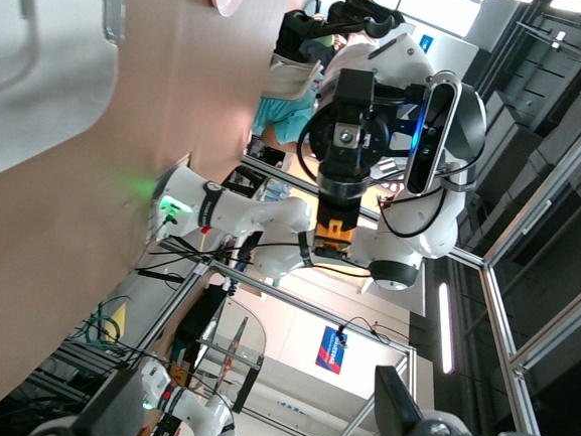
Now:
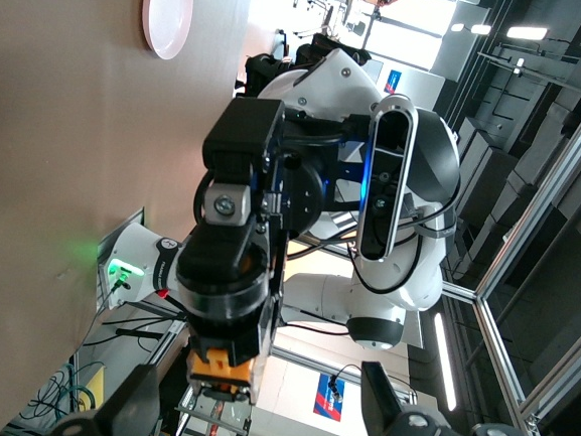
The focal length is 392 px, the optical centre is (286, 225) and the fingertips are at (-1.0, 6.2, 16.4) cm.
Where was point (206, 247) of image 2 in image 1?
[339, 157]
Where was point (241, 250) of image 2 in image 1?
[358, 160]
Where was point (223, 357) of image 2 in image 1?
[338, 224]
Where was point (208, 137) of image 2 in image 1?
[334, 93]
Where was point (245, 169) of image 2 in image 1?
[357, 115]
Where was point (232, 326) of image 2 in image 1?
[347, 205]
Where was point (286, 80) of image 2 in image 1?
[356, 51]
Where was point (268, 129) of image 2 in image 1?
[370, 91]
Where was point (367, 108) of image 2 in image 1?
[422, 79]
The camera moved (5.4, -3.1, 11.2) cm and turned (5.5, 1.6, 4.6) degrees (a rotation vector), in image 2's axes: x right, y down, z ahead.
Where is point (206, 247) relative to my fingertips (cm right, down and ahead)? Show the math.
Match in image 1: (339, 157)
Lens distortion: small
With the camera's turn undone = (339, 157) rotated by (-5.5, -1.6, -4.6) degrees = (323, 192)
Disparity in x = 323 − 206 = 117 px
Pixels from centre = 323 − 286 = 37 px
Depth = (focal length × move right − pixels from centre × move ahead) ÷ disparity = (392 × 5.4 − 37 × 11.2) ÷ 117 = (2116.8 − 414.4) ÷ 117 = 1702.4 ÷ 117 = 14.6 cm
Right of the camera = (x − centre x) × depth ÷ focal length = (206 − 286) × 14.6 ÷ 392 = -3.0 cm
Down from the camera = (y − centre y) × depth ÷ focal length = (247 − 225) × 14.6 ÷ 392 = 0.8 cm
Offset = (right, down, depth) − fingertips = (-3.0, 0.8, 14.6) − (-1.0, 6.2, 16.4) = (-2.0, -5.4, -1.8) cm
Between the fingers? no
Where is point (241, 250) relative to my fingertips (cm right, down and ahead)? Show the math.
Match in image 1: (358, 160)
Lens distortion: small
With the camera's turn undone = (358, 160) rotated by (-5.5, -1.6, -4.6) degrees = (342, 193)
Disparity in x = 342 − 241 = 101 px
Pixels from centre = 342 − 286 = 56 px
Depth = (focal length × move right − pixels from centre × move ahead) ÷ disparity = (392 × 5.4 − 56 × 11.2) ÷ 101 = (2116.8 − 627.2) ÷ 101 = 1489.6 ÷ 101 = 14.7 cm
Right of the camera = (x − centre x) × depth ÷ focal length = (241 − 286) × 14.7 ÷ 392 = -1.7 cm
Down from the camera = (y − centre y) × depth ÷ focal length = (250 − 225) × 14.7 ÷ 392 = 0.9 cm
Offset = (right, down, depth) − fingertips = (-1.7, 0.9, 14.7) − (-1.0, 6.2, 16.4) = (-0.7, -5.3, -1.7) cm
Between the fingers? no
